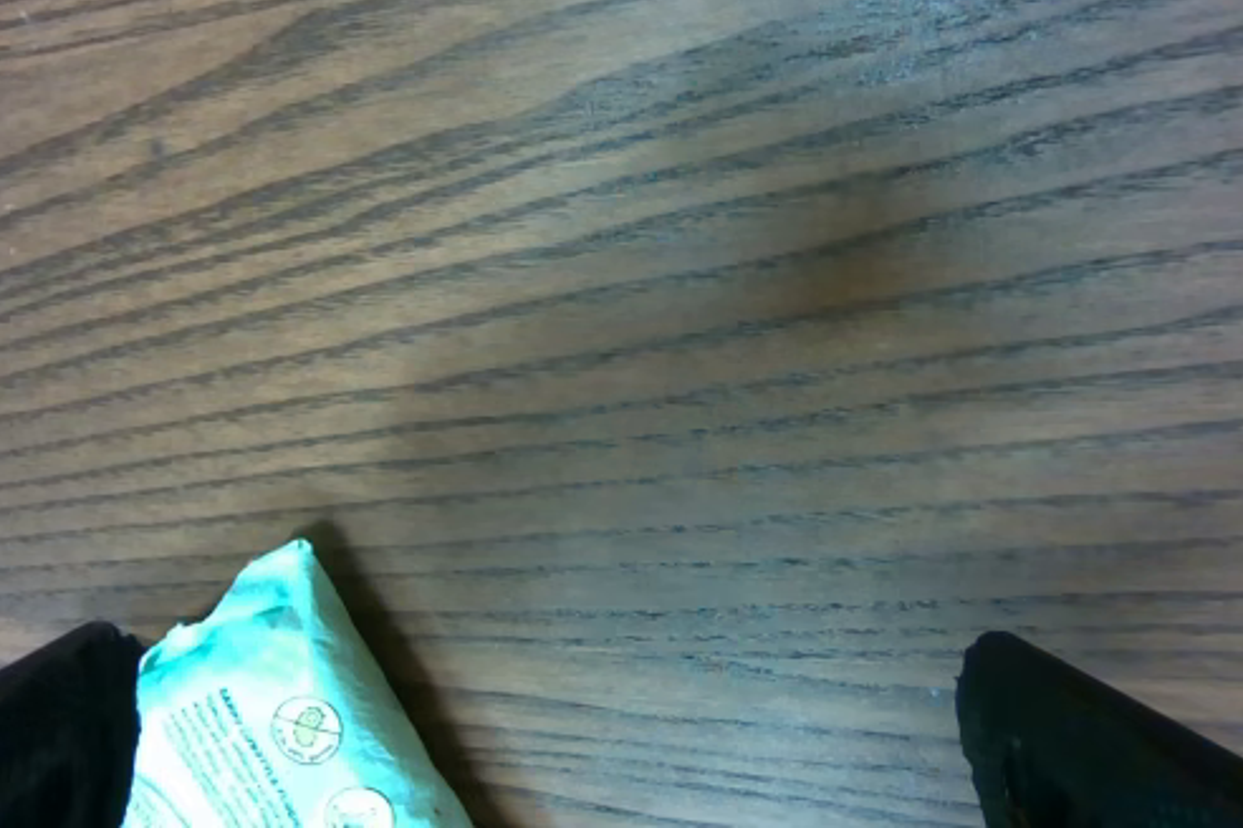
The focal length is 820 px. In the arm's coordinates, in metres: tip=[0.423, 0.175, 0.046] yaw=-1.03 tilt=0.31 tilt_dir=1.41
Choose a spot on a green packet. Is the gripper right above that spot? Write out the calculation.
Green packet: pixel (281, 748)
Where the gripper would land: (640, 503)
Offset right in the image ≈ -0.061 m
Offset up in the image ≈ -0.046 m
Image right, in the arm's axes = (cos(yaw), sin(yaw)) = (cos(-1.03), sin(-1.03)) = (0.515, -0.857)
Image up, in the arm's axes = (-sin(yaw), cos(yaw)) = (0.857, 0.515)
Move = offset right * image right + offset up * image up = -0.061 * (0.515, -0.857) + (-0.046) * (0.857, 0.515) = (-0.071, 0.029) m
New position = tip + move = (0.423, 0.175) + (-0.071, 0.029) = (0.352, 0.204) m
Length of the move = sqrt((-0.071)^2 + 0.029^2) = 0.077 m
Lined up (within 0.02 m)? 0.077 >= 0.02, so no
